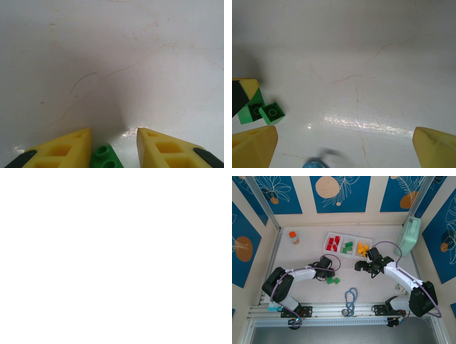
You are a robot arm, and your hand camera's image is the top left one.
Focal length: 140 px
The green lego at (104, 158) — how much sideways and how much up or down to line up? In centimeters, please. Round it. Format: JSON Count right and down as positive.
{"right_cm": -1, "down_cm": 1}
